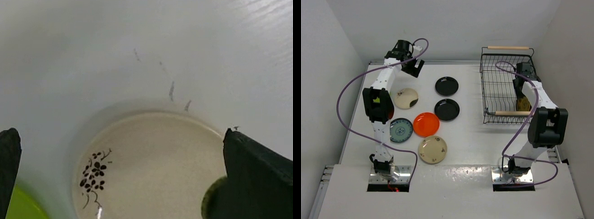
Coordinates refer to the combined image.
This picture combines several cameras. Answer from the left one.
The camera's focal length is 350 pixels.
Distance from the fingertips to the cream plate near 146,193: 17.0 cm.
